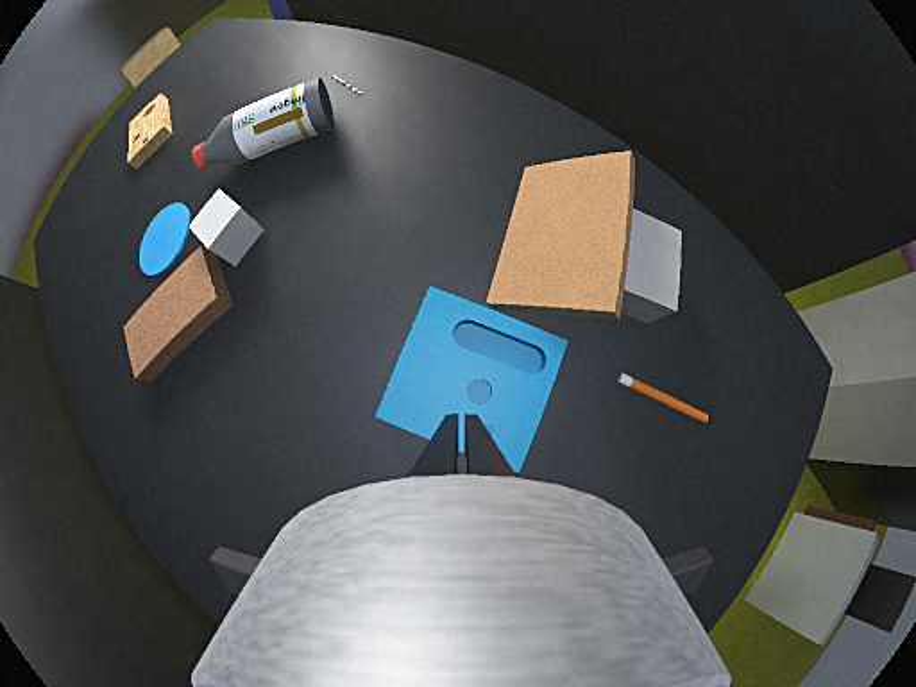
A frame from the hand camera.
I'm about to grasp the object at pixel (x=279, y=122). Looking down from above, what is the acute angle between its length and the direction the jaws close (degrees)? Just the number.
13
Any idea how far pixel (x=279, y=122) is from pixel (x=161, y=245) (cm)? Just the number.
19
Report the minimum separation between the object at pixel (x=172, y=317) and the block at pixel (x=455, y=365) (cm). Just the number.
17
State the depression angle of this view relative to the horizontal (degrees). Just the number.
81
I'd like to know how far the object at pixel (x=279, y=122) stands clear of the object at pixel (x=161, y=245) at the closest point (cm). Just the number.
5
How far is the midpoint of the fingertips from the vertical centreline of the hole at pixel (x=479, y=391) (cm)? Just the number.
2
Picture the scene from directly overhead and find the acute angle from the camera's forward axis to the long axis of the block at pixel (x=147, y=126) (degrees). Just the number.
40
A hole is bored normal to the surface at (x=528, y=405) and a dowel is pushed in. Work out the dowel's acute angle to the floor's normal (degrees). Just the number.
0
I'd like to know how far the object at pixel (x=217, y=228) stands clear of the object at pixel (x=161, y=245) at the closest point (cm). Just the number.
5
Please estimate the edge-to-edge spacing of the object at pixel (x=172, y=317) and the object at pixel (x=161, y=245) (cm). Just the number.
4
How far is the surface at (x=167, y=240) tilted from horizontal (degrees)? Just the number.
0
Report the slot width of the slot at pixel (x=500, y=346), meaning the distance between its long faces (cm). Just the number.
2
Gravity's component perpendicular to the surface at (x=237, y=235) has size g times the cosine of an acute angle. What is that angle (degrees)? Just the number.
90
